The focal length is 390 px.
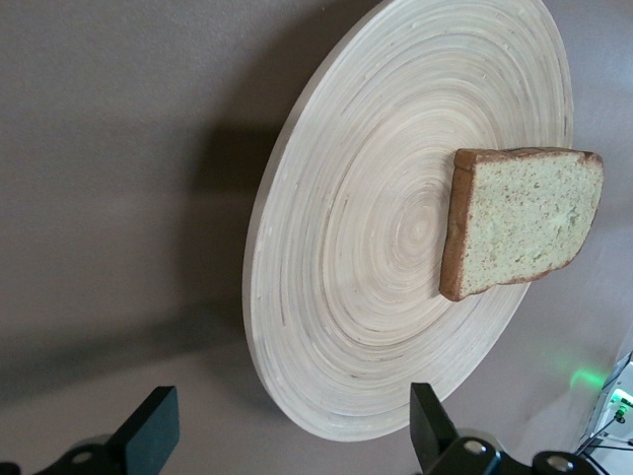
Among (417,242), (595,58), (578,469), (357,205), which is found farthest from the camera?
(595,58)

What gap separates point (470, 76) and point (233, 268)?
188 millimetres

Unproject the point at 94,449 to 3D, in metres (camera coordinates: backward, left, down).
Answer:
(-0.107, 0.061, 0.058)

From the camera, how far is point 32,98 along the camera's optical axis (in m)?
0.142

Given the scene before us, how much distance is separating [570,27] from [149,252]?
39.2 cm

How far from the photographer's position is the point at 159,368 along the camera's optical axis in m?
0.206

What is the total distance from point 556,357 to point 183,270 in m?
0.663

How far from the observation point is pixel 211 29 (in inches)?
6.70

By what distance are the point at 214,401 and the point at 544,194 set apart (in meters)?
0.280

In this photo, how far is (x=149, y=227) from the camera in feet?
0.593

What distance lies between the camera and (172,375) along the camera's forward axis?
0.212 meters

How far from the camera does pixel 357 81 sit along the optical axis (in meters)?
0.183

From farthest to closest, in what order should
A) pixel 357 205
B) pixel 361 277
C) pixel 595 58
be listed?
1. pixel 595 58
2. pixel 361 277
3. pixel 357 205

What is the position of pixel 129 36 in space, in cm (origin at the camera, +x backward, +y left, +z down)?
(-15.3, 7.3, -7.8)

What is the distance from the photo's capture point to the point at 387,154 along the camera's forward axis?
236mm

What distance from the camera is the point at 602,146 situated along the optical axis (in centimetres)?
46.6

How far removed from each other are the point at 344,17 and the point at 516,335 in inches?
17.62

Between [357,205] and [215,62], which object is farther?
[357,205]

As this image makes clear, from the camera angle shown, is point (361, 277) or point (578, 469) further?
point (361, 277)

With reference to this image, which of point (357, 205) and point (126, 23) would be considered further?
point (357, 205)

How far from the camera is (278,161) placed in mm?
161

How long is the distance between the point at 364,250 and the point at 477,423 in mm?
396

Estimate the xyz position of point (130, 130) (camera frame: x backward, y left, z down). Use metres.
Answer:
(-0.163, 0.077, -0.044)
